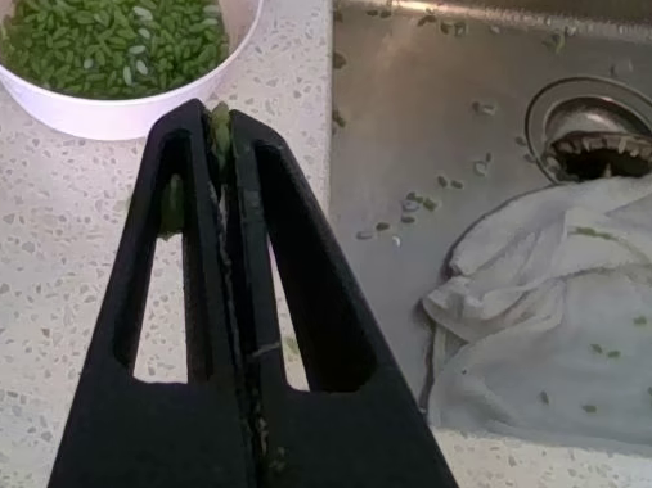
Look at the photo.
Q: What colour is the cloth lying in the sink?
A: The cloth is white.
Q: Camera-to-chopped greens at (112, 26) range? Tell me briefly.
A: Close to 0.354m.
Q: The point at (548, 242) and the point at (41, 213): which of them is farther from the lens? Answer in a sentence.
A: The point at (548, 242) is the farther one.
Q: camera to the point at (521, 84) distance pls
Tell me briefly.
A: About 0.659m from the camera.
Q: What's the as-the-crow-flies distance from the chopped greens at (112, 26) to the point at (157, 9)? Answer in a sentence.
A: They're about 0.022m apart.
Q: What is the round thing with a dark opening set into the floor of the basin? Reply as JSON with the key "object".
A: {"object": "sink drain"}
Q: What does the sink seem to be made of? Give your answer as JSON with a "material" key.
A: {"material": "stainless steel"}
